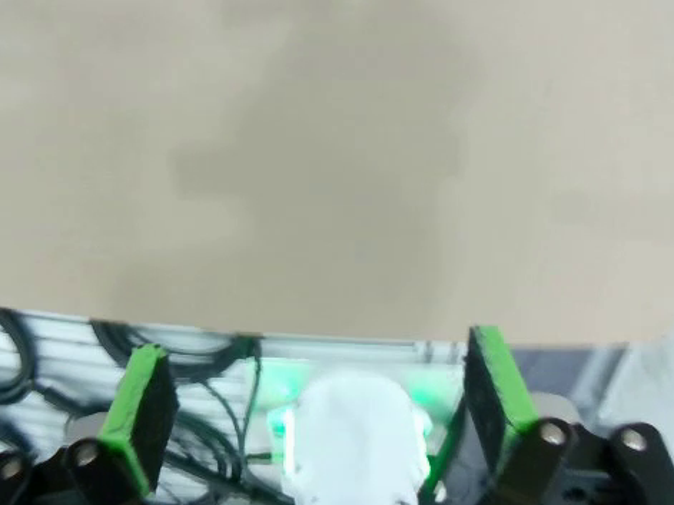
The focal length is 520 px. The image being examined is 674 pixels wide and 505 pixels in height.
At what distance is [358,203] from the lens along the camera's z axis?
0.297 meters

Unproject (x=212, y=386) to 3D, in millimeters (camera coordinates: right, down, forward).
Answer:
(-137, 150, 553)

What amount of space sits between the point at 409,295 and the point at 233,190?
0.425ft

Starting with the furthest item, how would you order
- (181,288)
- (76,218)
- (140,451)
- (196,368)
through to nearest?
(196,368)
(181,288)
(76,218)
(140,451)

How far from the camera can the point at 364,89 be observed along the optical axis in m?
0.265

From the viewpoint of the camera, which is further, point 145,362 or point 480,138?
point 480,138

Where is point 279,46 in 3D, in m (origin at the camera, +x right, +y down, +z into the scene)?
(-0.029, -0.105, 0.250)

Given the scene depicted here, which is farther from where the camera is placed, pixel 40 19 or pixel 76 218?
pixel 76 218

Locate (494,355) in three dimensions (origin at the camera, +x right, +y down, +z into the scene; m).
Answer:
(0.038, 0.025, 0.120)

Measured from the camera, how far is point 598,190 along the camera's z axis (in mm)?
304

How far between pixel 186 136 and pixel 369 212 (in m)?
0.113

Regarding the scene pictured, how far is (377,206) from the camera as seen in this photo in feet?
0.982

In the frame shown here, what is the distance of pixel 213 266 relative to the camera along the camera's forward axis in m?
0.311

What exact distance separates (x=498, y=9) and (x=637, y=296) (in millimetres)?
241

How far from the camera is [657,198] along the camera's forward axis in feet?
1.018

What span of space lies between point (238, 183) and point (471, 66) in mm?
145

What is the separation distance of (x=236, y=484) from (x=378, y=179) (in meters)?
0.480

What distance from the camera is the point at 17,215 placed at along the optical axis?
28.4 centimetres

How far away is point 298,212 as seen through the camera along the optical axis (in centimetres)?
29.7

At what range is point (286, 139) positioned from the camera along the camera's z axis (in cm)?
27.5

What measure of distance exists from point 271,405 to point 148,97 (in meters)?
0.389

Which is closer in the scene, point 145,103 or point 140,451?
point 140,451

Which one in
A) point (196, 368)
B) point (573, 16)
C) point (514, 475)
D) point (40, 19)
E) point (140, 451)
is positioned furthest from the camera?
point (196, 368)
